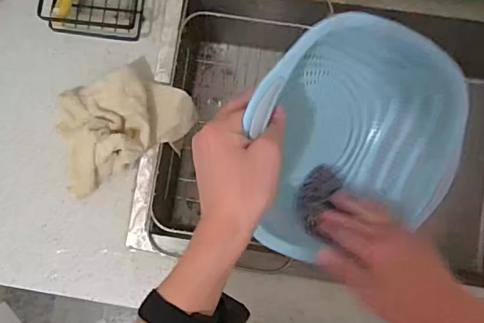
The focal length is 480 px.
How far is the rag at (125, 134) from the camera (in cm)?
63.4
